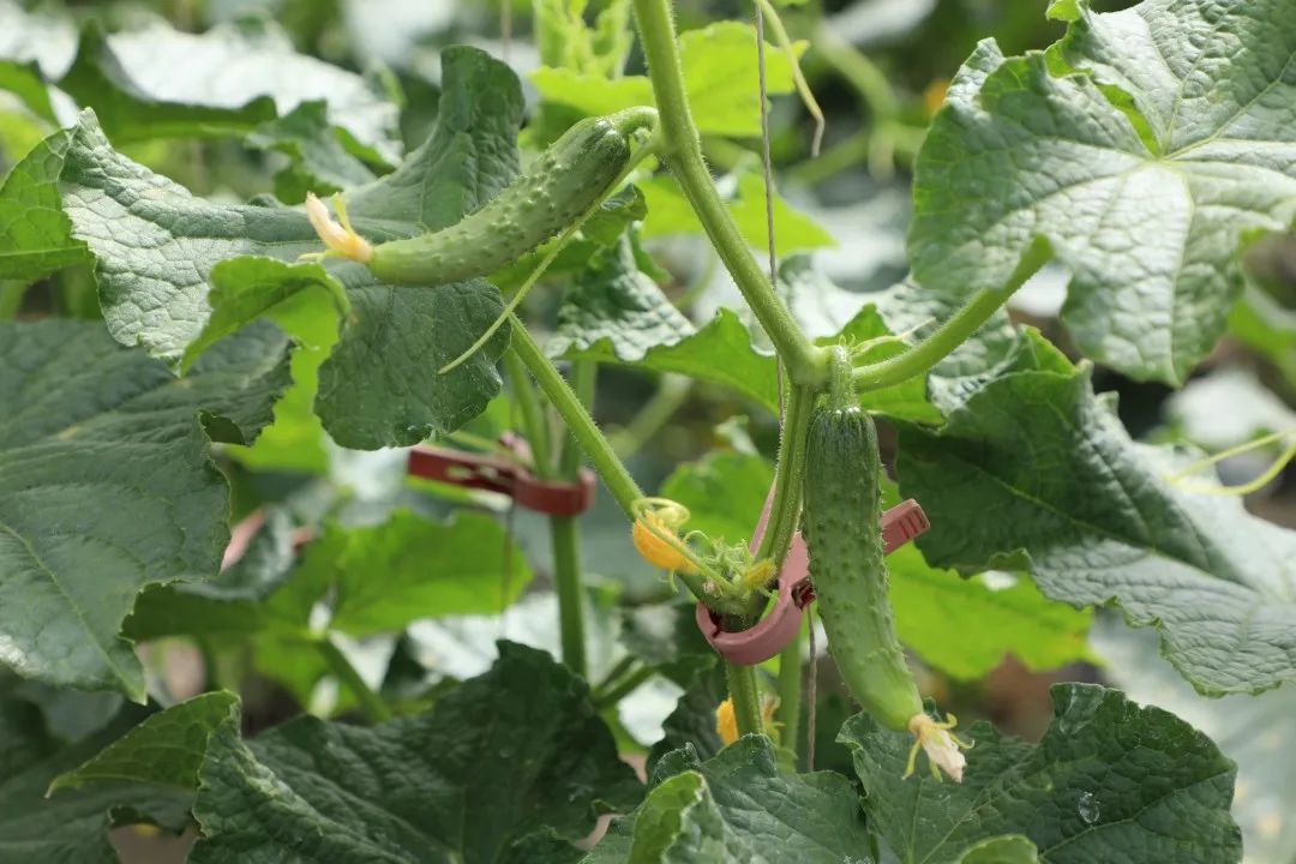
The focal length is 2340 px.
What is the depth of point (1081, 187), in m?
0.505
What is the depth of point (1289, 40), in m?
0.547
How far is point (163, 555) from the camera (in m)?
0.551
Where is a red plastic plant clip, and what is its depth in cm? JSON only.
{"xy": [795, 591], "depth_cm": 55.9}
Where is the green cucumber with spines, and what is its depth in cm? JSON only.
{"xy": [855, 556], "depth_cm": 51.5}
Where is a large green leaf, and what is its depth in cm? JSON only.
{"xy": [379, 316], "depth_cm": 55.3}
